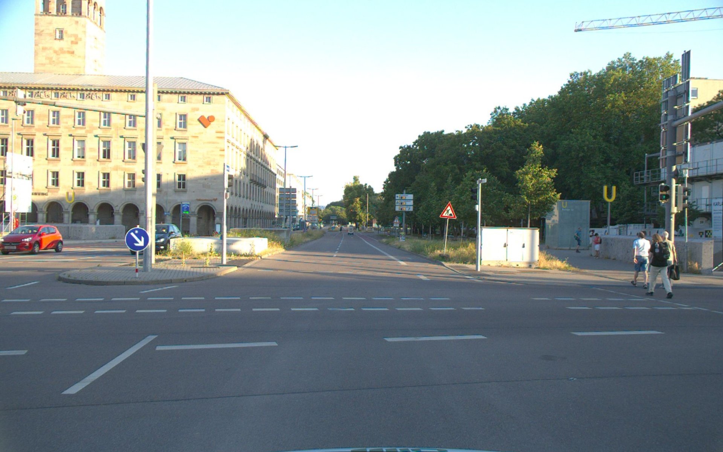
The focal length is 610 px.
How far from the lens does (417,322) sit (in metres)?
10.5

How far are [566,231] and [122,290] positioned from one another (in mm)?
45365

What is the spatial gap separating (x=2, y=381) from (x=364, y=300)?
28.1 feet

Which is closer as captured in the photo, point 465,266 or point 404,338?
point 404,338

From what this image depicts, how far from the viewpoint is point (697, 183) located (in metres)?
50.8

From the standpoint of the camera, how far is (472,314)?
1175cm

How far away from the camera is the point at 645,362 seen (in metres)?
7.35

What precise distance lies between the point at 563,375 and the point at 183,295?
390 inches

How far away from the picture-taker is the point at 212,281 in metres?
17.6

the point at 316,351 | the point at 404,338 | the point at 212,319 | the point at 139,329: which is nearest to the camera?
the point at 316,351

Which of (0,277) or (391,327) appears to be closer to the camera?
(391,327)

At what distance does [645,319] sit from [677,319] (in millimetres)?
792

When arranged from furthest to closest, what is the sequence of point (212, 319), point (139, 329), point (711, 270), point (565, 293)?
point (711, 270)
point (565, 293)
point (212, 319)
point (139, 329)

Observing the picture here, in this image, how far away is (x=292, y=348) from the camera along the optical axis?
8052 mm

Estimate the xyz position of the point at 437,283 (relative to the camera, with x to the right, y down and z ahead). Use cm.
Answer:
(224, 187, 1937)

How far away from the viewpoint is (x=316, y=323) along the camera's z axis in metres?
10.3

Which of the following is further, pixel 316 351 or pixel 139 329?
pixel 139 329

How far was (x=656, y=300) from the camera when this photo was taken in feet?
51.1

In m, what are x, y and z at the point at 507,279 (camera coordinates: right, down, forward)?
(5.12, 2.00, 22.25)

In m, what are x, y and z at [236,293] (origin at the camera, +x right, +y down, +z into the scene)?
(-3.19, 1.66, 14.82)

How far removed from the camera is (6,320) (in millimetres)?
10365

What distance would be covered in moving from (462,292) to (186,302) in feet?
24.4

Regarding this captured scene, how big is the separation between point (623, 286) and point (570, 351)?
526 inches
